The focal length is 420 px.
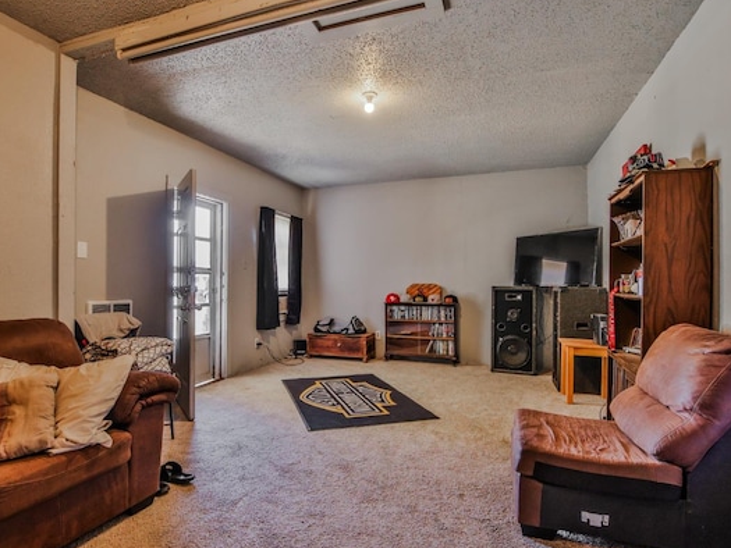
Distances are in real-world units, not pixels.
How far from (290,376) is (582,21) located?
13.2 ft

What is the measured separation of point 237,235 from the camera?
4.78m

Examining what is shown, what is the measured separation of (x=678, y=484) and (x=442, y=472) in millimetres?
1120

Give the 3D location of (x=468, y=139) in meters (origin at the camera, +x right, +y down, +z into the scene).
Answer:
(1.04, -1.37, 4.33)

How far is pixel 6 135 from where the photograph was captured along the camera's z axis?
2214 millimetres

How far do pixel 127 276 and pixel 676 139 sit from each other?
3959 mm

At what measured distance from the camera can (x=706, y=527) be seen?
5.30ft

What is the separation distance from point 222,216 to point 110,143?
149cm

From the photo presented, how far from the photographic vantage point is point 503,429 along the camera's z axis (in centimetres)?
310

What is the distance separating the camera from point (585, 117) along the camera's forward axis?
12.4 feet

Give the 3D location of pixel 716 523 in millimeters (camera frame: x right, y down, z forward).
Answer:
(1298, 929, 1609)

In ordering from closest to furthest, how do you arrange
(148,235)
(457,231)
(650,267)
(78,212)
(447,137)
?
(650,267) → (78,212) → (148,235) → (447,137) → (457,231)

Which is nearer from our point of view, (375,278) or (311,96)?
(311,96)

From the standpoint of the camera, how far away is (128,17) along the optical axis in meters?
2.27

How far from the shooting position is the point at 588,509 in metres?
1.70

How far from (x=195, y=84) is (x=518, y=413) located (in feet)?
9.99

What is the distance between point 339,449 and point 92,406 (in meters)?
1.48

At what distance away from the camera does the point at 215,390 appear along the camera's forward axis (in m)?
4.06

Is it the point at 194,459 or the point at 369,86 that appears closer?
the point at 194,459

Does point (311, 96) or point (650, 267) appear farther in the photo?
point (311, 96)

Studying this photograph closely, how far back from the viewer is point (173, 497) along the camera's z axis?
2.03m

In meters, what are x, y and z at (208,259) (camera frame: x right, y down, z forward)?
(-1.76, -0.16, 4.54)

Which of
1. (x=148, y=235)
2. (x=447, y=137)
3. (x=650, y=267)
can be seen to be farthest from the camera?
(x=447, y=137)
